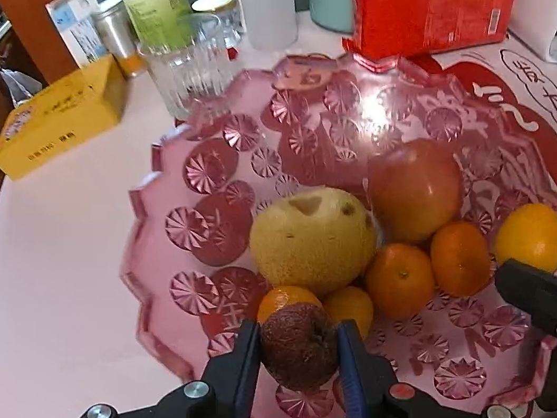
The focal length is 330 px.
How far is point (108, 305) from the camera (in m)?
0.223
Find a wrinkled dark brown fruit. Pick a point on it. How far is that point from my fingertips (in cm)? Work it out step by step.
Where the fingertips would meet: at (292, 332), depth ≈ 13.1 cm
Wrinkled dark brown fruit: at (299, 347), depth ≈ 10.2 cm
Ahead = object depth − fingertip depth = 10.2 − 13.1 = -2.9 cm
Right of the fingertips ≈ 0.2 cm
Down from the fingertips ≈ -0.3 cm
Straight-line distance = √(ahead² + right² + down²) = √((-2.9)² + 0.2² + (-0.3)²) = 2.9 cm
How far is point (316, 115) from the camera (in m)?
0.240
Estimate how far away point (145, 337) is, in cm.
14.0
